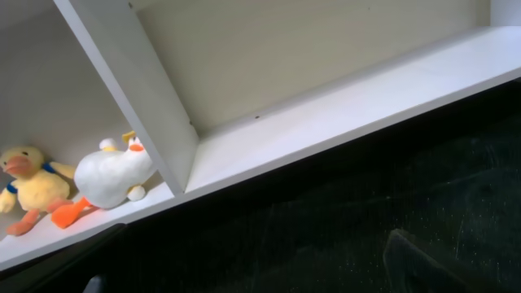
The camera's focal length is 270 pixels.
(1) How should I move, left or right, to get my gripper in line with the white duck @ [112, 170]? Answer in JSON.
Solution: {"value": "left"}
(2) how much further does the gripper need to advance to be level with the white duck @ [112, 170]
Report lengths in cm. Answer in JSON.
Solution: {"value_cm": 20.9}
